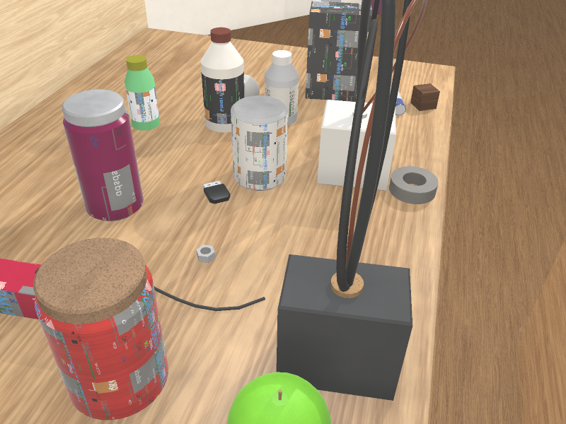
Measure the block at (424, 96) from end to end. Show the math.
Real size: about 4.9 cm
Edges: (422, 110), (427, 83)
Size in pixels = sqrt((427 - 422)^2 + (110 - 83)^2) = 27 px
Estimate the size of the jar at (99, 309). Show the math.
Real size: about 15.6 cm
Edges: (74, 242), (139, 411)
Size in pixels = sqrt((139 - 74)^2 + (411 - 242)^2) = 181 px
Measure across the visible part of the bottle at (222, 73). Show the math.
Real size: about 15.8 cm
Edges: (219, 27), (226, 131)
Size in pixels = sqrt((226 - 219)^2 + (131 - 27)^2) = 104 px
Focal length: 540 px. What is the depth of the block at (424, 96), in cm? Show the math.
Depth = focal length * real size / size in pixels = 540 * 4.9 / 27 = 98.0 cm
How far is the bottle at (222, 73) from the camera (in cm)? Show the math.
Depth = focal length * real size / size in pixels = 540 * 15.8 / 104 = 82.0 cm
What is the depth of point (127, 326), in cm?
40.5
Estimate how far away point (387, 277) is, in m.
0.461
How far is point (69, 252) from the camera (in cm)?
42.8
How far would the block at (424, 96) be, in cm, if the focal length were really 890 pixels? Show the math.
Depth = focal length * real size / size in pixels = 890 * 4.9 / 27 = 161.5 cm
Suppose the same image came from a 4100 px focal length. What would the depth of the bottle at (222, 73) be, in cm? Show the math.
Depth = focal length * real size / size in pixels = 4100 * 15.8 / 104 = 622.9 cm
